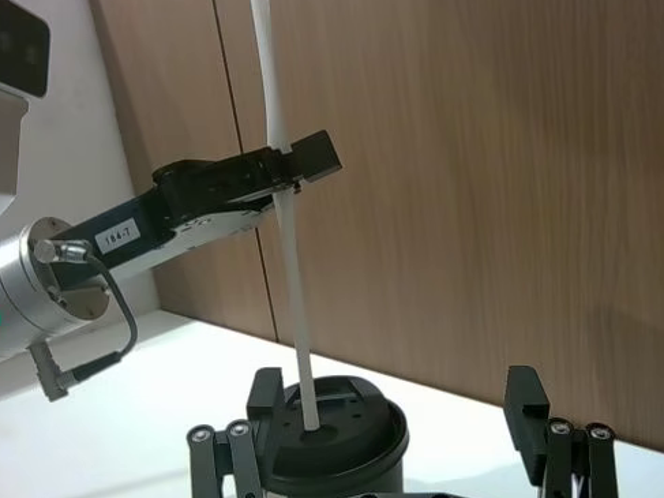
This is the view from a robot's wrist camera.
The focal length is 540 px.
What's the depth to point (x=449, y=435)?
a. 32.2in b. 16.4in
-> b. 16.4in
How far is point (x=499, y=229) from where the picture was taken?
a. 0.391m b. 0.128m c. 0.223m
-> a. 0.391m
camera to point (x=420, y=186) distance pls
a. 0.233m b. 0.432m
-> b. 0.432m
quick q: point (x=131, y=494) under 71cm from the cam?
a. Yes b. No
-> a. Yes
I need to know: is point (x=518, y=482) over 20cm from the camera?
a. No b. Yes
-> b. Yes
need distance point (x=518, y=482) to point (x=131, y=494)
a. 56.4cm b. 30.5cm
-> b. 30.5cm
